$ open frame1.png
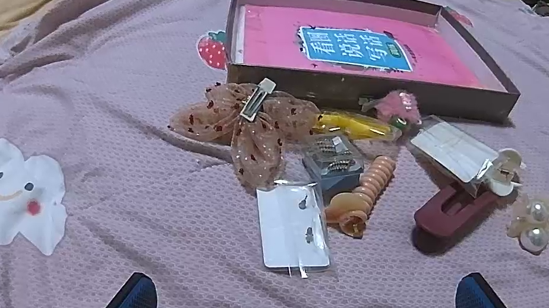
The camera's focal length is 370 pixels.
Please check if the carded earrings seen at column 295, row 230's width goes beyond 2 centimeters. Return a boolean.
True
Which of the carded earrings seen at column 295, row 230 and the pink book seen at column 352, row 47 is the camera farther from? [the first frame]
pink book
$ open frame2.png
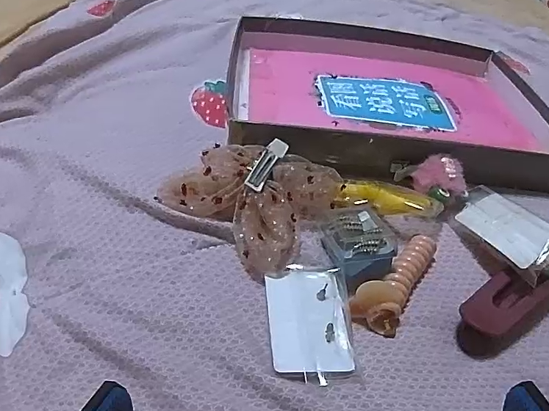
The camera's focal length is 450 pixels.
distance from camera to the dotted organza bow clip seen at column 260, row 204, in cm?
25.2
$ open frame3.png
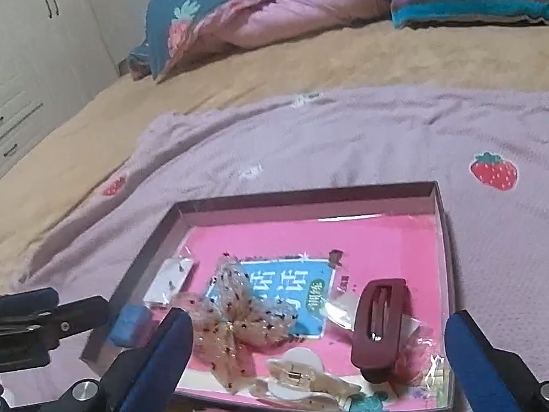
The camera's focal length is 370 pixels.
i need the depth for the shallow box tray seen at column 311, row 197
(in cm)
39.2
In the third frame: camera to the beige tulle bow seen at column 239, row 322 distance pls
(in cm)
28.7
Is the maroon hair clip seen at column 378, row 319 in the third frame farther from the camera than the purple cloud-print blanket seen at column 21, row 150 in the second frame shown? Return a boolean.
False
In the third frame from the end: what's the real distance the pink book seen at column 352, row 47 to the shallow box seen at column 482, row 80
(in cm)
16.8
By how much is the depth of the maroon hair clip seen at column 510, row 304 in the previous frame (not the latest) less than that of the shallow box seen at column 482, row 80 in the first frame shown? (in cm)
14.9
